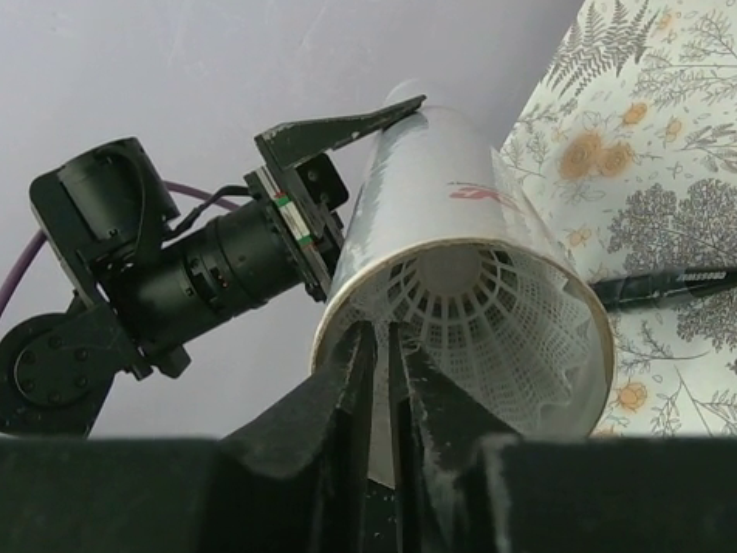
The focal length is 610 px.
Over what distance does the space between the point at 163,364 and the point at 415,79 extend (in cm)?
39.4

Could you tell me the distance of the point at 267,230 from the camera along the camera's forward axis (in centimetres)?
33.5

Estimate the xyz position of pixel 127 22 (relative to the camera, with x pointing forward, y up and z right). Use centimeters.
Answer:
(52.7, 22.2, -21.1)

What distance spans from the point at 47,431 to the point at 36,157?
33.7 cm

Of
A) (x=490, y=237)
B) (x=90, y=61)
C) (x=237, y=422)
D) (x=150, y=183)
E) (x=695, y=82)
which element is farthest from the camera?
(x=90, y=61)

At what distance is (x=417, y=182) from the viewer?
17.7 cm

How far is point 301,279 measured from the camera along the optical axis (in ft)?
1.155

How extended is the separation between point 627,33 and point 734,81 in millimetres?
136

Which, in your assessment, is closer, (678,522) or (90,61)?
(678,522)

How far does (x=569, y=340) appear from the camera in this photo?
146mm

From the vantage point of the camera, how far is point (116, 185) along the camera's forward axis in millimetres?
334

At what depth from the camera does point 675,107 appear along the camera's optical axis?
1.399 feet

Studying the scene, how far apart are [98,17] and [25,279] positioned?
258 mm

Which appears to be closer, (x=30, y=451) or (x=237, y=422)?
(x=30, y=451)

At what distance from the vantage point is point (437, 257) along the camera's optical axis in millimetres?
205

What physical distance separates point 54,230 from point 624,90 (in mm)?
424

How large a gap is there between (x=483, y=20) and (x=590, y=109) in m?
0.170

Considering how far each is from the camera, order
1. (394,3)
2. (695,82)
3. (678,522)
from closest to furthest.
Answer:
(678,522), (695,82), (394,3)

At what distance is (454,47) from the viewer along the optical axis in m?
0.610

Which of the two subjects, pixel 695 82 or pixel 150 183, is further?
pixel 695 82

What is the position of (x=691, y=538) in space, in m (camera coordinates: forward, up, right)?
(0.030, -0.013, 0.016)

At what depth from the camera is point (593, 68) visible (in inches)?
20.60

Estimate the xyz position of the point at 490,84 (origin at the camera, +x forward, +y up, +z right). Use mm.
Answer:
(634, 204, 129)
